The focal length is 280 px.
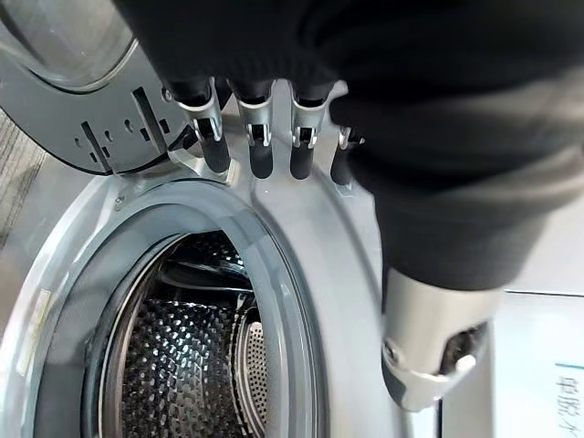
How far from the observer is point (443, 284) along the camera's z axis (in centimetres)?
6.1

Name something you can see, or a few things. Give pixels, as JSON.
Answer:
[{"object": "drum", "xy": [183, 366]}]

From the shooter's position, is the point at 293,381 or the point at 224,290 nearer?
the point at 293,381

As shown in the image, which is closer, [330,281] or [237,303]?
[330,281]

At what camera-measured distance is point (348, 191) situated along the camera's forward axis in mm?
178

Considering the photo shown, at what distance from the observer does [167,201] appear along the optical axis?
0.928ft

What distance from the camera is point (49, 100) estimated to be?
28.6 centimetres

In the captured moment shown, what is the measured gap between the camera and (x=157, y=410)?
46.0cm

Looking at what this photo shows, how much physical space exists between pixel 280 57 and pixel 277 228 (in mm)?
140

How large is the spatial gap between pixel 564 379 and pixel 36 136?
0.476m

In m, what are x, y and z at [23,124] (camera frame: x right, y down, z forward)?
(-0.311, -0.125, 0.319)

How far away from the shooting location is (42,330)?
35.2cm

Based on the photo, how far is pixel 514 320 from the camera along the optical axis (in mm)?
120

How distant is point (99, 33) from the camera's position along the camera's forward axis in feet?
0.742

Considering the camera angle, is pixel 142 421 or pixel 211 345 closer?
pixel 142 421

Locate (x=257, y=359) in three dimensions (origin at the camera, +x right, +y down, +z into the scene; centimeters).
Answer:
(-9.1, 28.2, 64.2)

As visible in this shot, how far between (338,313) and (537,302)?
8.9cm

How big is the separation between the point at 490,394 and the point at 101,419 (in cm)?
39.7
